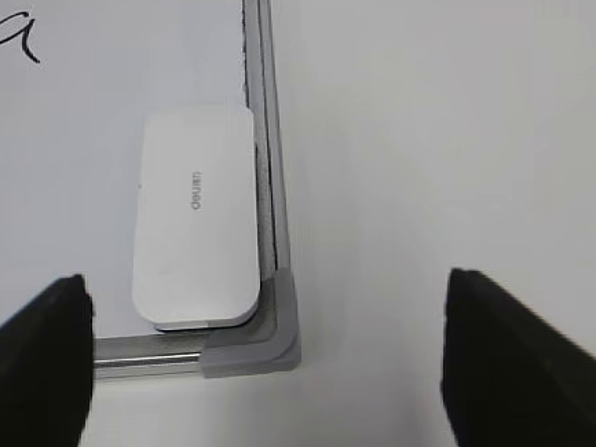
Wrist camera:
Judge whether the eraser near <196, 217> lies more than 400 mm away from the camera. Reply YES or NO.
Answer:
NO
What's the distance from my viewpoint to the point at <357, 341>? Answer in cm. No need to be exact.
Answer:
35
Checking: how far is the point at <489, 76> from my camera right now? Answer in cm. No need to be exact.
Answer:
44
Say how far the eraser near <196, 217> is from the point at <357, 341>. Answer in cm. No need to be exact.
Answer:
10
